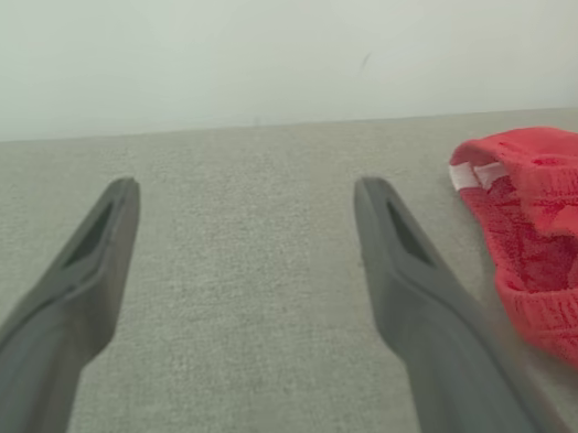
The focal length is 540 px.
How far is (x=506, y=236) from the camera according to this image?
11.10 inches

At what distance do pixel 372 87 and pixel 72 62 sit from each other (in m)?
0.338

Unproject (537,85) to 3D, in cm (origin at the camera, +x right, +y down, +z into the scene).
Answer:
(30.8, -16.4, 67.6)

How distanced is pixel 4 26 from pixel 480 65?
533 mm

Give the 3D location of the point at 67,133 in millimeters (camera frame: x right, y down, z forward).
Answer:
(-246, -92, 571)

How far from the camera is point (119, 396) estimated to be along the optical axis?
0.681 feet

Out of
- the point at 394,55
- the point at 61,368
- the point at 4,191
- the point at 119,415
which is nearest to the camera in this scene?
the point at 61,368

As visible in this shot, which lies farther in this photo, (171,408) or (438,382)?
(171,408)

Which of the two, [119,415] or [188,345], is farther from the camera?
[188,345]

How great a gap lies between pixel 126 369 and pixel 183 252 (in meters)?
0.075

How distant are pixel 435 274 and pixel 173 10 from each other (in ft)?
1.685

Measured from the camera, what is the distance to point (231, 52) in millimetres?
565

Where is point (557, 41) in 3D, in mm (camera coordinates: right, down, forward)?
(322, -211, 648)

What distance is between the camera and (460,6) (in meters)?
0.597

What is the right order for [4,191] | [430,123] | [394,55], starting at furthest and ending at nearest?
[394,55], [430,123], [4,191]

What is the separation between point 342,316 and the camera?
0.249 m

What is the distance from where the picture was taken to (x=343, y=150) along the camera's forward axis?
1.284 feet

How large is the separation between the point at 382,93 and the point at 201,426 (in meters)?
0.507

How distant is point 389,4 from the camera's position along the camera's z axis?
57.8 cm

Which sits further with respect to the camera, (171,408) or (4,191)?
(4,191)

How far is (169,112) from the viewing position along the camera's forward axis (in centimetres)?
58.6

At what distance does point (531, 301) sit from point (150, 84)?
45.6 cm

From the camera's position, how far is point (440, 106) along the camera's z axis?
661 mm
